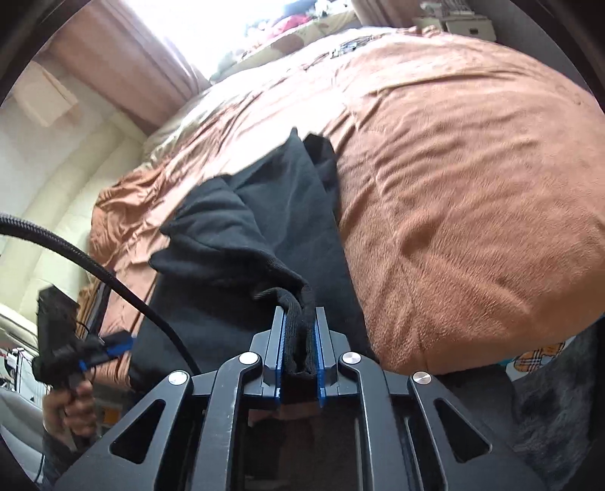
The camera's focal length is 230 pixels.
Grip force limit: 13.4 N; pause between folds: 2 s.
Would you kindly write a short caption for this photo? A gripper reaches toward a dark garment lying on a bed in a bright room.
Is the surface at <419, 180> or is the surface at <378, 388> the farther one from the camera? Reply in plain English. The more distant is the surface at <419, 180>.
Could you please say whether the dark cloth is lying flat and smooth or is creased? The dark cloth is creased, with a bunched-up fold in it.
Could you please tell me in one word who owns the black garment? Unknown
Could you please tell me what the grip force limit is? 13.4 N
